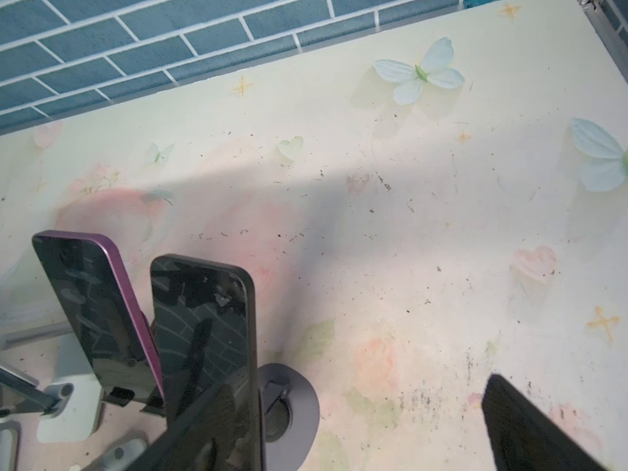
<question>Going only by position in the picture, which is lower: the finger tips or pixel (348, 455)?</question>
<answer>pixel (348, 455)</answer>
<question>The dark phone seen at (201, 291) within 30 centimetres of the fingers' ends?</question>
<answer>yep</answer>
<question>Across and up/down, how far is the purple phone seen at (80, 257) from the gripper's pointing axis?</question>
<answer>left: 19.8 centimetres, down: 2.4 centimetres</answer>
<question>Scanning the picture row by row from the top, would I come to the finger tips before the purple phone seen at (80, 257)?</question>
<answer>nope</answer>
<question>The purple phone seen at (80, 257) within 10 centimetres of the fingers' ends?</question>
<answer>nope</answer>
